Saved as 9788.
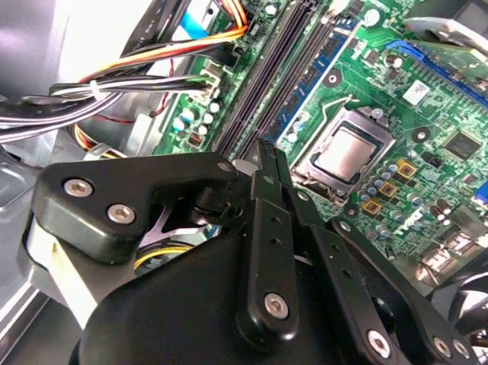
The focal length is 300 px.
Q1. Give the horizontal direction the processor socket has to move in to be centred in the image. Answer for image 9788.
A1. left

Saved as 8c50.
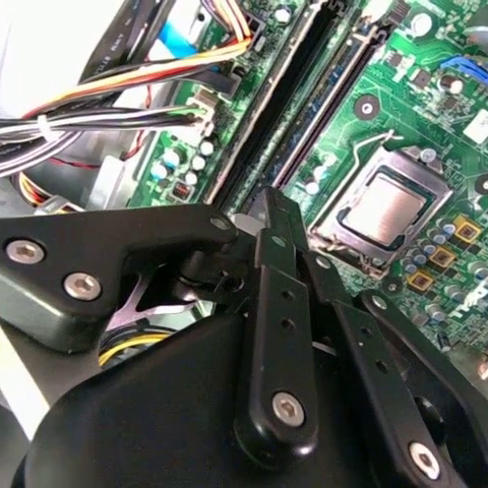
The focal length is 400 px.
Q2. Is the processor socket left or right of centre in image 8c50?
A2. right

